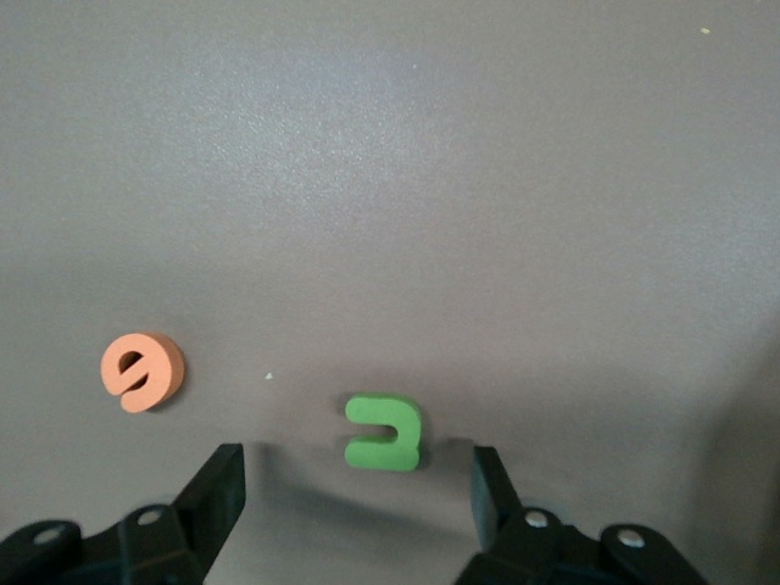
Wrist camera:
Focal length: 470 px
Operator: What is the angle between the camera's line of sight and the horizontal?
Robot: 83°
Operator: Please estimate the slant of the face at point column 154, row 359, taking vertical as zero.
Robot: 89°
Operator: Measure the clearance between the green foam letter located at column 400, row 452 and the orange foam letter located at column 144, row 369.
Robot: 5.8 centimetres
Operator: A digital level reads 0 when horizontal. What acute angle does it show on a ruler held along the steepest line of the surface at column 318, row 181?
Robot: 0°
